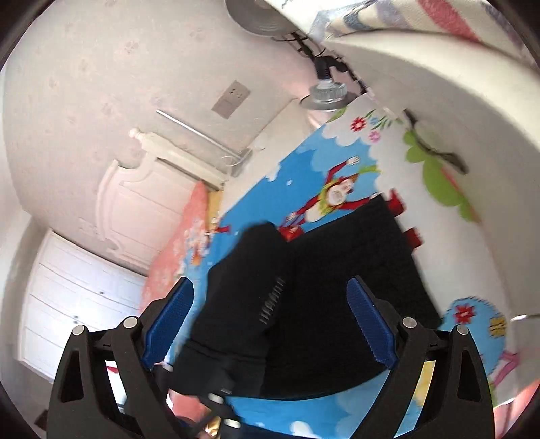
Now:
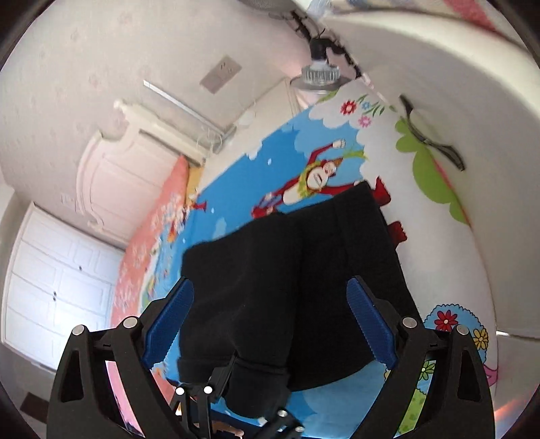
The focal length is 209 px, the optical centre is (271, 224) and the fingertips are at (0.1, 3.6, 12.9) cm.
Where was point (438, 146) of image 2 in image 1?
[442, 154]
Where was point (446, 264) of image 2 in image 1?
[460, 262]
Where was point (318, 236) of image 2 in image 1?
[343, 249]
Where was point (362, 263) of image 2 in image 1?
[383, 270]
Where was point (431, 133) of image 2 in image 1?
[435, 143]
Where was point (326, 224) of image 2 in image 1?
[348, 237]
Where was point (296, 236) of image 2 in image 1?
[318, 250]
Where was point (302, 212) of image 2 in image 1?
[324, 228]
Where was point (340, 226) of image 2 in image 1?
[362, 238]
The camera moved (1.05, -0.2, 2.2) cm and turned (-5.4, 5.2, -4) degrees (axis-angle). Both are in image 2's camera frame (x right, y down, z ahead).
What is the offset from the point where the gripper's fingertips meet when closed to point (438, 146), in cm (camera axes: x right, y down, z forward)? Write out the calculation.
Match in image 1: (442, 154)
Lens distortion: too large to triangulate
Depth ≈ 13.7 cm
Right of the camera ≈ 15.5 cm
Down from the camera ≈ -7.2 cm
Offset = (right, down, depth) − fingertips = (15.5, -7.2, 13.7) − (0.1, 3.6, 12.9) = (15.4, -10.8, 0.8) cm
Between the fingers? no
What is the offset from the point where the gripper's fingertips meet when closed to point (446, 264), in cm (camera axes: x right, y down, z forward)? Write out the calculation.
Match in image 1: (460, 262)
Lens distortion: too large to triangulate
Depth ≈ 15.3 cm
Right of the camera ≈ 17.7 cm
Down from the camera ≈ 4.1 cm
Offset = (right, down, depth) − fingertips = (17.7, 4.1, 15.3) − (0.1, 3.6, 12.9) = (17.6, 0.5, 2.4) cm
Between the fingers? no
